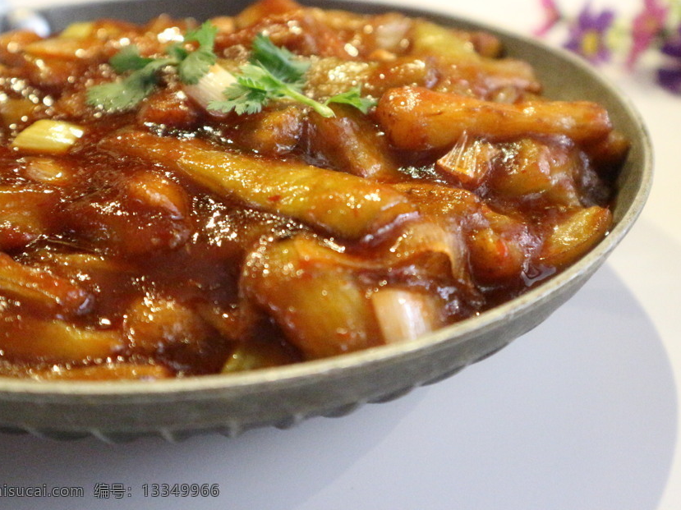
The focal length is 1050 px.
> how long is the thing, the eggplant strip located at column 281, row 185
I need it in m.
0.070 m
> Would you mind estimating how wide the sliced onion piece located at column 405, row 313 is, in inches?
0.6 in
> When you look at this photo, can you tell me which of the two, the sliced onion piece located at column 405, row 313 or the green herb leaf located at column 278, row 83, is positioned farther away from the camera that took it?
The green herb leaf
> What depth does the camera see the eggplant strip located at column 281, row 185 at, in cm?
24.2 cm
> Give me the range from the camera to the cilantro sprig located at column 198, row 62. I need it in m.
0.272 m
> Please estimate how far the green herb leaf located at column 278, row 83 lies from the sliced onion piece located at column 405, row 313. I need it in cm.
7.4 cm
